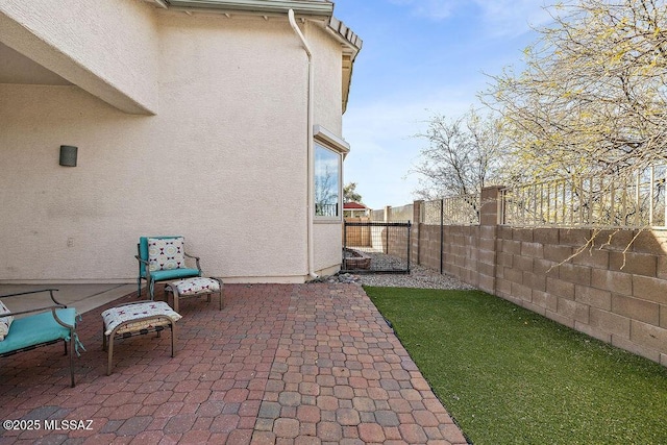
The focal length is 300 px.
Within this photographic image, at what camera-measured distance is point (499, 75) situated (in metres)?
4.22

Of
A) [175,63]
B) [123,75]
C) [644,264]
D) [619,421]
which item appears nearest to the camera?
[619,421]

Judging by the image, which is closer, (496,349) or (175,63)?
(496,349)

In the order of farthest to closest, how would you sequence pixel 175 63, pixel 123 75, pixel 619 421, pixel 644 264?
pixel 175 63 > pixel 123 75 > pixel 644 264 > pixel 619 421

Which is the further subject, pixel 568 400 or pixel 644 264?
pixel 644 264

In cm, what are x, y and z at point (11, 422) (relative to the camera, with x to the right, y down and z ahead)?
(-264, 164, 244)

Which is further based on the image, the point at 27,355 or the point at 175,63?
the point at 175,63

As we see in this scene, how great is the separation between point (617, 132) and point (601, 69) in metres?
0.73

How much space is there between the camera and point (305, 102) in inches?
283

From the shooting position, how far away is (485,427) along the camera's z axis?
2.40 meters

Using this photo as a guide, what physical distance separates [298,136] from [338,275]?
3800 mm

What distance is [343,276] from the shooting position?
8.01 meters

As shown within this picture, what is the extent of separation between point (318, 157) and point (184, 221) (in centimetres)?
362

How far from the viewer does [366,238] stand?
15031mm

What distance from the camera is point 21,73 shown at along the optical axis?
632cm

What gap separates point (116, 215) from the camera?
6965 millimetres

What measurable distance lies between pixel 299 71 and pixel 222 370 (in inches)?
257

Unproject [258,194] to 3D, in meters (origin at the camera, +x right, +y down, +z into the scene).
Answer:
(-1.77, -0.67, 7.05)

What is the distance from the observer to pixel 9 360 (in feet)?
11.6

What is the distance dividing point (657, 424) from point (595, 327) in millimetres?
1962

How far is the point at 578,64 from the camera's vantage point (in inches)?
136

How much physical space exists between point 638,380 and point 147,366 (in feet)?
17.4

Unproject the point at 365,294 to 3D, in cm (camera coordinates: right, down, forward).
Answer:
(69, 156, 644)
